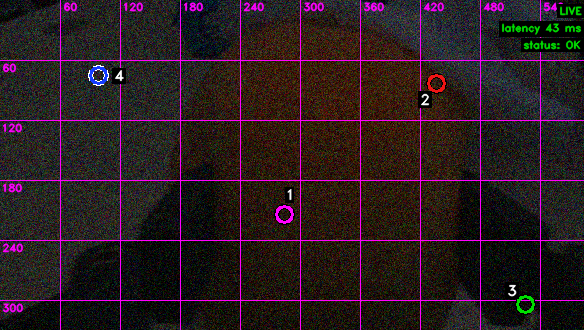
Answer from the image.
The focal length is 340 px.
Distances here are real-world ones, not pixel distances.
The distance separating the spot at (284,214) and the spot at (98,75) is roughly 0.30 m.
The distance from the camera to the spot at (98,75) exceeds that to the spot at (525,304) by 0.24 m.
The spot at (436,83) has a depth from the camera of 0.08 m.
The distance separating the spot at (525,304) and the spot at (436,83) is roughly 0.05 m.
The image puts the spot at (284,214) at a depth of 0.08 m.
